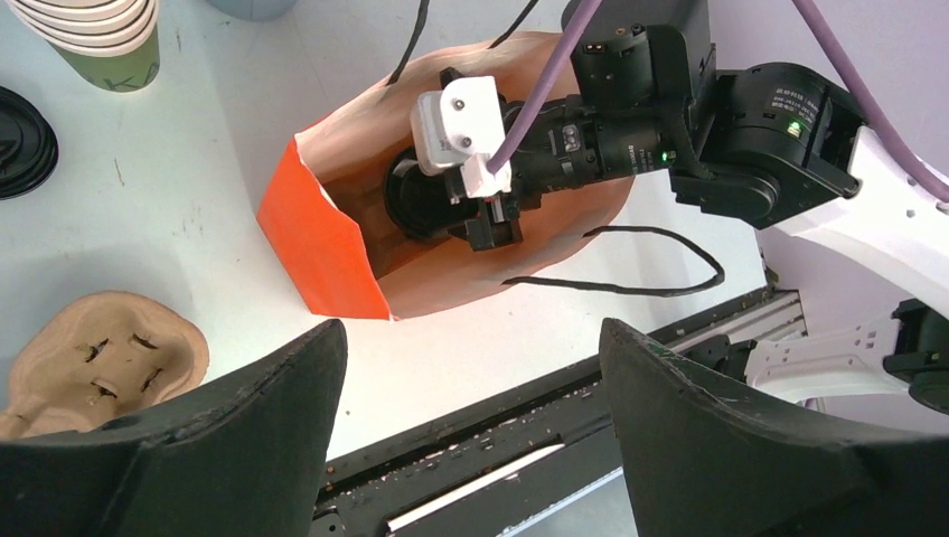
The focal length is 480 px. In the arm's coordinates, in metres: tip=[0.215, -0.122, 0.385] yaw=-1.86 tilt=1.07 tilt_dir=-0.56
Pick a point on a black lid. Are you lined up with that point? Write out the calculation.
Black lid: pixel (28, 137)
Spot straight below the gripper: (314, 330)
Offset right in the picture ≈ -0.229 m
Offset up in the picture ≈ 0.155 m
Picture right, in the arm's axes = (cos(yaw), sin(yaw)) = (cos(-1.86), sin(-1.86)) = (-0.285, -0.958)
Picture up, in the arm's axes = (-sin(yaw), cos(yaw)) = (0.958, -0.285)
Move = offset right × picture right + offset up × picture up = -0.229 × (-0.285, -0.958) + 0.155 × (0.958, -0.285) = (0.214, 0.175) m
Goal = tip + move = (0.215, -0.122) + (0.214, 0.175) = (0.429, 0.053) m
Length of the move = √(0.214² + 0.175²) = 0.276 m
Lined up (within 0.02 m)? 0.276 ≥ 0.02, so no
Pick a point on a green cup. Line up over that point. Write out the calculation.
Green cup: pixel (123, 73)
Spot straight below the gripper: (314, 330)
Offset right in the picture ≈ -0.164 m
Offset up in the picture ≈ 0.209 m
Picture right, in the arm's axes = (cos(yaw), sin(yaw)) = (cos(-1.86), sin(-1.86)) = (-0.285, -0.958)
Picture up, in the arm's axes = (-sin(yaw), cos(yaw)) = (0.958, -0.285)
Move = offset right × picture right + offset up × picture up = -0.164 × (-0.285, -0.958) + 0.209 × (0.958, -0.285) = (0.247, 0.098) m
Goal = tip + move = (0.215, -0.122) + (0.247, 0.098) = (0.462, -0.024) m
Length of the move = √(0.247² + 0.098²) = 0.266 m
Already lined up (within 0.02 m)? 0.266 ≥ 0.02, so no
